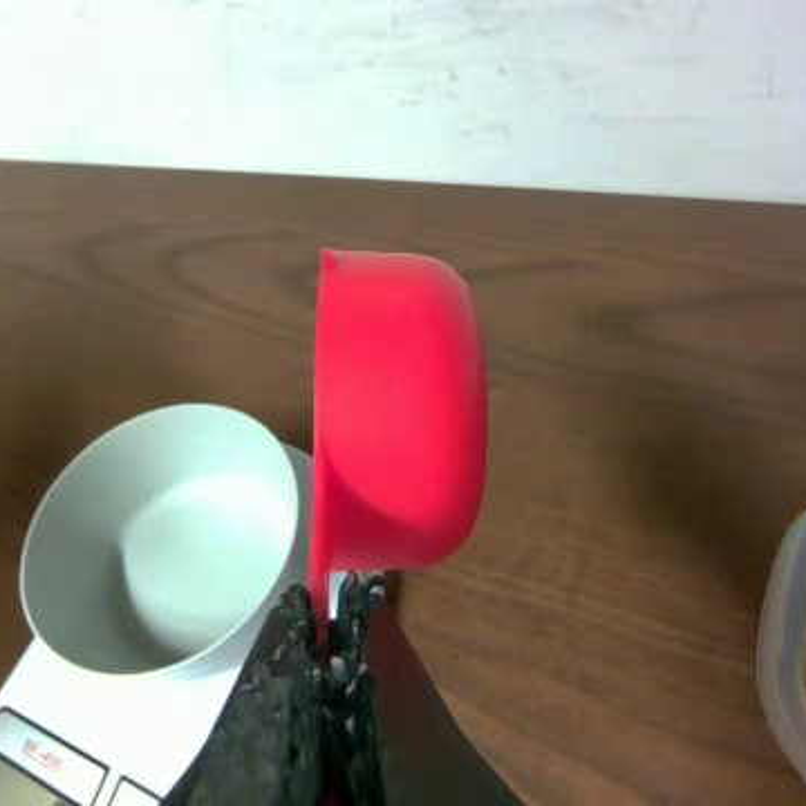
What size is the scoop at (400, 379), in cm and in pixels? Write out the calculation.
Physical size: about 4.4 cm
Endpoints: (396, 567), (404, 256)
Apparent size = sqrt((404 - 396)^2 + (567 - 256)^2) = 311 px
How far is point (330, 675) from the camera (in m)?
0.078
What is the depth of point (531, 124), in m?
0.440
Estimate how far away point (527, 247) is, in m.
0.447
